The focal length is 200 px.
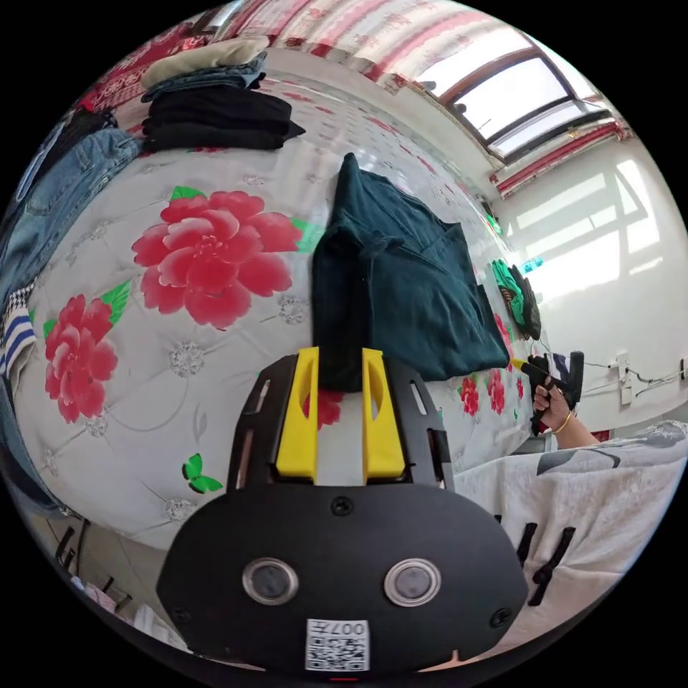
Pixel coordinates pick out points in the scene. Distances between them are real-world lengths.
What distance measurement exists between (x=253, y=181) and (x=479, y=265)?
2.458 ft

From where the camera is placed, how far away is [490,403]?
400 millimetres

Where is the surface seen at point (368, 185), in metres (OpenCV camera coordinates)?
(0.045, -0.356, 0.351)

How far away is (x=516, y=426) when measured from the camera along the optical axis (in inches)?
19.00

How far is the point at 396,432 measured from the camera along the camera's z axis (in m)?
0.072

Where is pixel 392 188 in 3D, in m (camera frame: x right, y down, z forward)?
(0.113, -0.400, 0.401)

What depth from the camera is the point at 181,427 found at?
130 millimetres

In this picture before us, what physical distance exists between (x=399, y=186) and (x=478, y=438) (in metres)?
0.669

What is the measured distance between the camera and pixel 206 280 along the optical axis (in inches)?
6.64

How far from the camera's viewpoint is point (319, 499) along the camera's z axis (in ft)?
0.155

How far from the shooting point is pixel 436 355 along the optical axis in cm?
30.2

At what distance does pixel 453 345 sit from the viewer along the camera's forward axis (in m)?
0.333

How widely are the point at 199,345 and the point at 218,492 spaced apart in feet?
0.436

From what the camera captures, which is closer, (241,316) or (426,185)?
(241,316)

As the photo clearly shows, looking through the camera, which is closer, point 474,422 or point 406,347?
point 406,347

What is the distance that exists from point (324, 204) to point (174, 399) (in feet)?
1.094

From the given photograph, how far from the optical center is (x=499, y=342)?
43.8 cm

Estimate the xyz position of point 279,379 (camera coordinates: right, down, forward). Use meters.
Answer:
(-0.033, 0.014, 0.093)

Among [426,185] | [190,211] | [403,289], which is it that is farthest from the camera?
[426,185]

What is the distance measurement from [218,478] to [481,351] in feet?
1.624

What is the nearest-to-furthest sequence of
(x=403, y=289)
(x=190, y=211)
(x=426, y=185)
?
(x=190, y=211)
(x=403, y=289)
(x=426, y=185)

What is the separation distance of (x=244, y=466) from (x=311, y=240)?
0.860 ft

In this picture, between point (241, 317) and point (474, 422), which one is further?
point (474, 422)
